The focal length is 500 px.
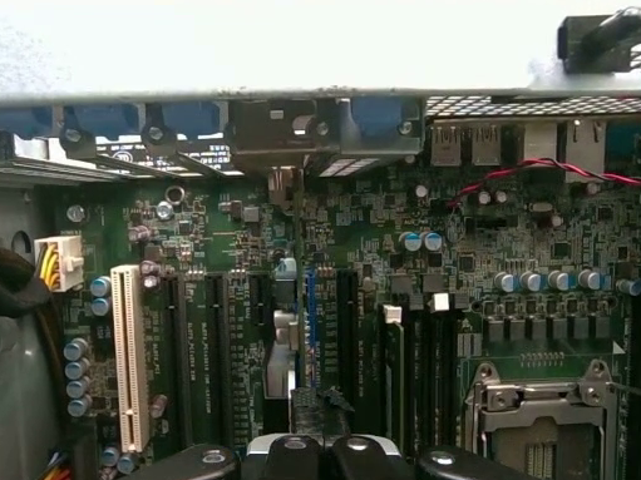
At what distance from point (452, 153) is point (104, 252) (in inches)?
6.49

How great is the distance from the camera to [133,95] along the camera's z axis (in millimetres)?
79

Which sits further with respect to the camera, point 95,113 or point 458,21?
point 95,113

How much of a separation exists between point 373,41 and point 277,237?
158 millimetres

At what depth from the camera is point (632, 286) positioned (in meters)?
0.241

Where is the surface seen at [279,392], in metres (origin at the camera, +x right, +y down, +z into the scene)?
(-0.014, 0.051, 0.162)

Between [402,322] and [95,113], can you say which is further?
[402,322]

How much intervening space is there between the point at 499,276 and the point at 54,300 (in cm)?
20.9

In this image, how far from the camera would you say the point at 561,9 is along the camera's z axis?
0.083m

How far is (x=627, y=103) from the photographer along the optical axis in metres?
0.178

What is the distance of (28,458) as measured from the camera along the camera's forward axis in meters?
0.205

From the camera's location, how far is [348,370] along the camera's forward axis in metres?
0.236

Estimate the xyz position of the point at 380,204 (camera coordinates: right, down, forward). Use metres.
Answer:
(0.028, -0.016, 0.235)

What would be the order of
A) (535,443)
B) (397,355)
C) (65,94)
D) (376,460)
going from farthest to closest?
(535,443)
(397,355)
(376,460)
(65,94)

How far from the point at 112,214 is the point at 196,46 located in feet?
0.551

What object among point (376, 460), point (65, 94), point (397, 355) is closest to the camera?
point (65, 94)

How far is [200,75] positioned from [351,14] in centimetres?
2.6

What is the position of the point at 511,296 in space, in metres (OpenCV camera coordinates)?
(0.091, 0.027, 0.241)

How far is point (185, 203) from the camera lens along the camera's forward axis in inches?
8.99

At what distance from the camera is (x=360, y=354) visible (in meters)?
0.237

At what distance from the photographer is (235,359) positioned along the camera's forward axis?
234 mm

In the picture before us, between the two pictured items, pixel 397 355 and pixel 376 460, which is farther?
pixel 397 355
